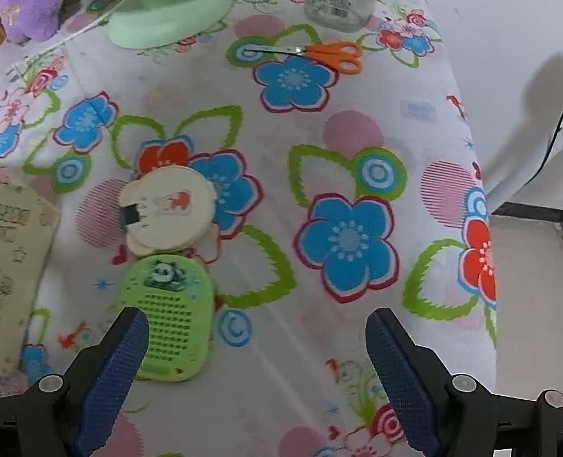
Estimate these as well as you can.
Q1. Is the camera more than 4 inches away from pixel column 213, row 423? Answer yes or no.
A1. Yes.

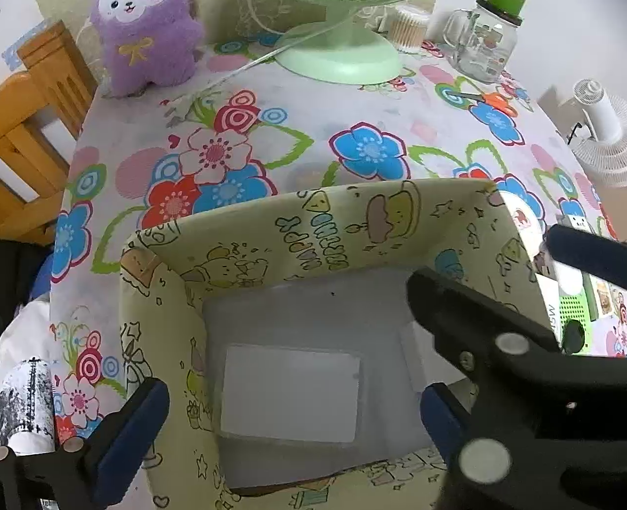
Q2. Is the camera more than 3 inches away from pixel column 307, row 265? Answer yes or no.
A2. Yes.

